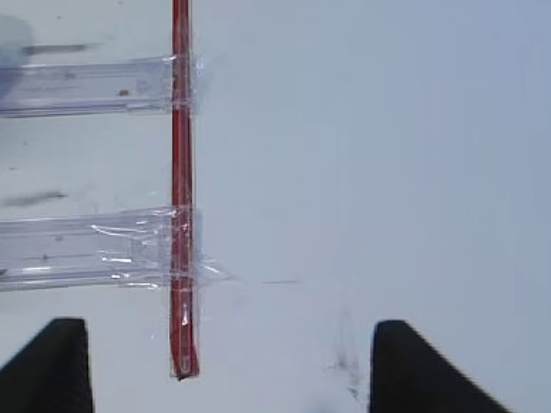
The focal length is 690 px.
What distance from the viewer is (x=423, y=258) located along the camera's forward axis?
347 mm

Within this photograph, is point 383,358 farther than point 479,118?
No

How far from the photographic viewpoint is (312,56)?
1.395 ft

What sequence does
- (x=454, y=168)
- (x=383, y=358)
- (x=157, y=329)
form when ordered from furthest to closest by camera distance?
(x=454, y=168)
(x=157, y=329)
(x=383, y=358)

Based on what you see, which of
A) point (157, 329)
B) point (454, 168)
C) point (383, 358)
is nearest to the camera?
point (383, 358)

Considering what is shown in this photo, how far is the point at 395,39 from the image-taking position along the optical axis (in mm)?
437

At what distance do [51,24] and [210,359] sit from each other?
0.246 metres

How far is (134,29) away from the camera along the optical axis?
0.432 metres

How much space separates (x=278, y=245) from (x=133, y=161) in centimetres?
9.3

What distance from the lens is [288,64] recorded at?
1.379 feet

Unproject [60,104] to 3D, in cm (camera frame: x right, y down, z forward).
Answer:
(-12.4, -5.9, 39.3)

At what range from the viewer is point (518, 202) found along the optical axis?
0.369 m

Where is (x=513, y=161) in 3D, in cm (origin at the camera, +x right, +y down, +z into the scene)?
(12.8, -2.4, 38.4)

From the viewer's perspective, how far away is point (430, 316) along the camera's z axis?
0.329 m

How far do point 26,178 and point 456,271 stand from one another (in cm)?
22.4

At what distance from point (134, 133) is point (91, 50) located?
74 mm

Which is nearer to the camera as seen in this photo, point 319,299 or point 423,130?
point 319,299

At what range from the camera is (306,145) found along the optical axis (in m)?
0.384

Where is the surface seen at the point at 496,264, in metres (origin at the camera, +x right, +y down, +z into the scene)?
(0.106, 0.028, 0.347)

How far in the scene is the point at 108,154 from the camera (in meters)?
0.374

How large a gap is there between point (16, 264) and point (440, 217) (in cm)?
21.3

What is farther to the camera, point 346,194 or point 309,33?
point 309,33

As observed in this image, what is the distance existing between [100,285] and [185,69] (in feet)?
0.495
